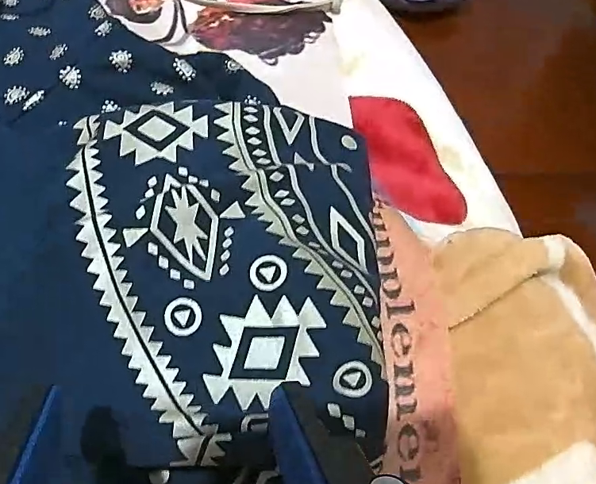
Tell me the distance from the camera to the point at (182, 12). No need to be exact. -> 31 centimeters
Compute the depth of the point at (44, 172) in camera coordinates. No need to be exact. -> 17 centimeters
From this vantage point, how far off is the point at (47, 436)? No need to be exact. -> 8 centimeters
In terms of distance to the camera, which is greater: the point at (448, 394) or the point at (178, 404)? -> the point at (448, 394)
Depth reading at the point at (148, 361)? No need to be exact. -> 14 centimeters
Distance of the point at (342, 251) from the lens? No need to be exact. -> 17 centimeters
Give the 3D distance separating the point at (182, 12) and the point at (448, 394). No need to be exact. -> 29 centimeters
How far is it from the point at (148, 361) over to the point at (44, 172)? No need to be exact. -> 9 centimeters
